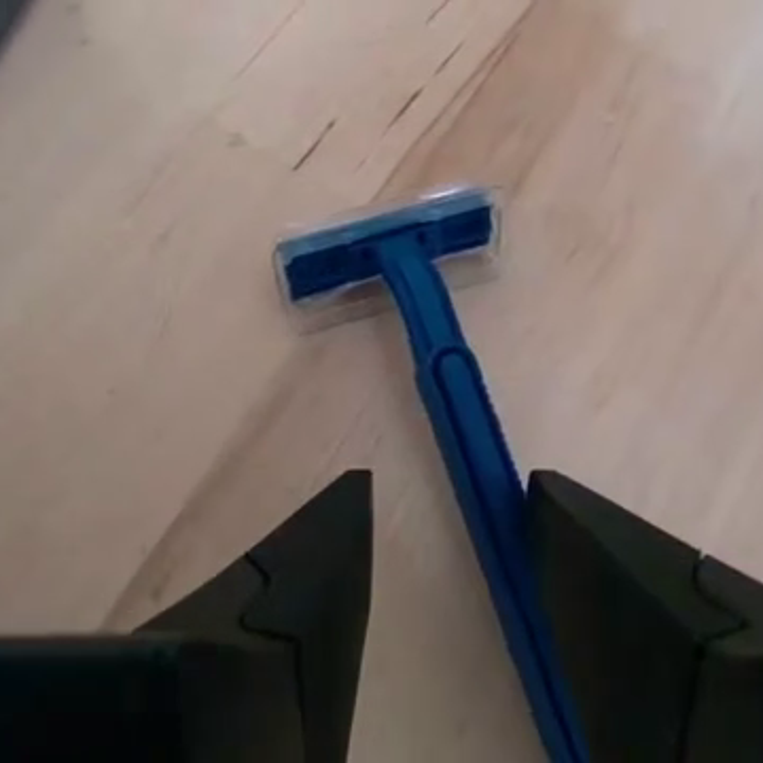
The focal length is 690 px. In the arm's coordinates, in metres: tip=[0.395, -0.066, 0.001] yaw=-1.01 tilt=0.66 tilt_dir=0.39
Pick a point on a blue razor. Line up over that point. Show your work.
Blue razor: at (437, 348)
Spot straight below the gripper: (454, 507)
Error right in the picture ≈ -0.005 m
Error up in the picture ≈ 0.022 m
Picture right, in the arm's axes = (cos(yaw), sin(yaw)) = (cos(-1.01), sin(-1.01)) = (0.532, -0.847)
Picture up, in the arm's axes = (-sin(yaw), cos(yaw)) = (0.847, 0.532)
Move = error right × picture right + error up × picture up = -0.005 × (0.532, -0.847) + 0.022 × (0.847, 0.532) = (0.016, 0.016) m
Target = tip + move = (0.395, -0.066) + (0.016, 0.016) = (0.411, -0.050) m
Distance to move = √(0.016² + 0.016²) = 0.023 m
Already lined up (within 0.02 m)? 0.023 ≥ 0.02, so no
